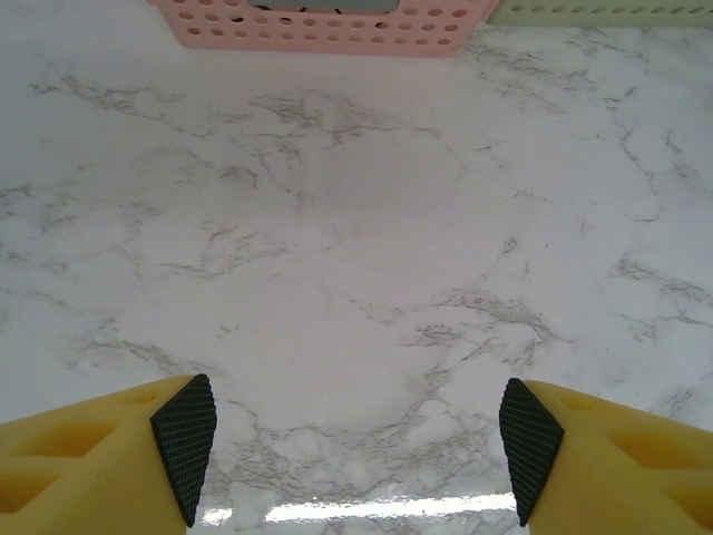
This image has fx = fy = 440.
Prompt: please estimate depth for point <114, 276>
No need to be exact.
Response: Point <114, 276> sits about 27 cm away.

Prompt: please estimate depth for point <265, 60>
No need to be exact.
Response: Point <265, 60> sits about 30 cm away.

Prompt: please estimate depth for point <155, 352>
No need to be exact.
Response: Point <155, 352> sits about 27 cm away.

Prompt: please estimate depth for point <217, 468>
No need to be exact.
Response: Point <217, 468> sits about 27 cm away.

